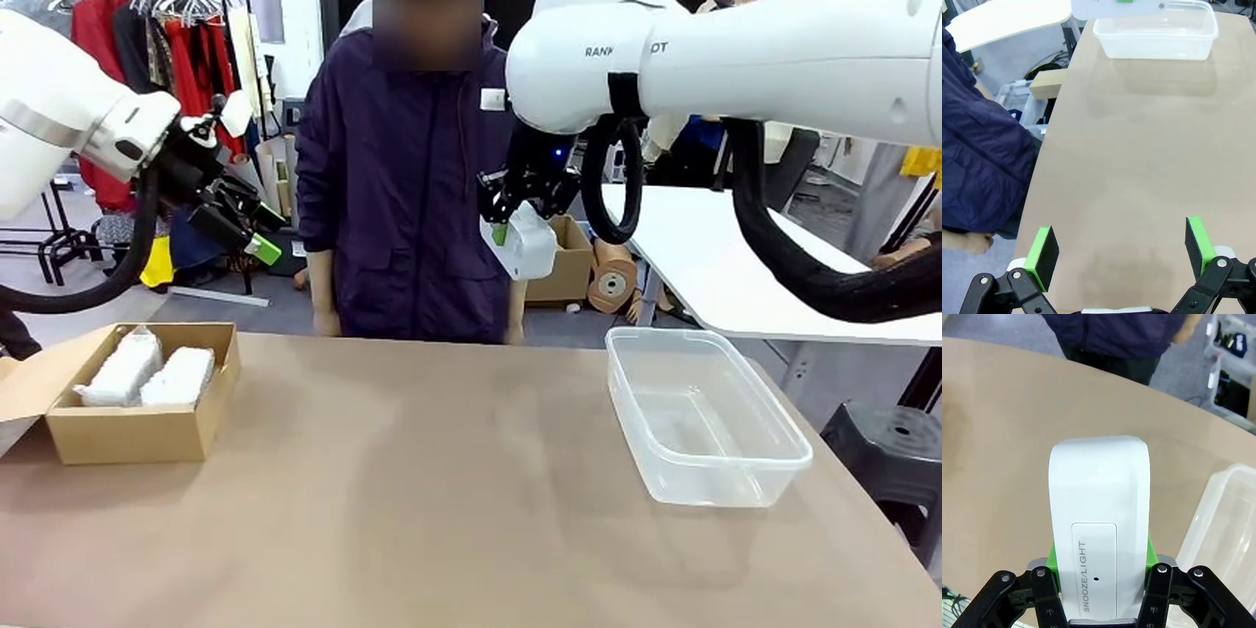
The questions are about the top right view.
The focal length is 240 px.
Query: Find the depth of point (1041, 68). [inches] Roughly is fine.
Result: 83 inches.
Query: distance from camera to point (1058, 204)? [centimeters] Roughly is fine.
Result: 49 centimeters.
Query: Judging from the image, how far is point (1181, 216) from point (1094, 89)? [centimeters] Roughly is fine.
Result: 39 centimeters.
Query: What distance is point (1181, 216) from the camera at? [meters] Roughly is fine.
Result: 0.42 meters.
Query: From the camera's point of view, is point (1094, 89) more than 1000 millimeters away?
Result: Nope.
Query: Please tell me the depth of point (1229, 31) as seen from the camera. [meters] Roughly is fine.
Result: 0.62 meters.
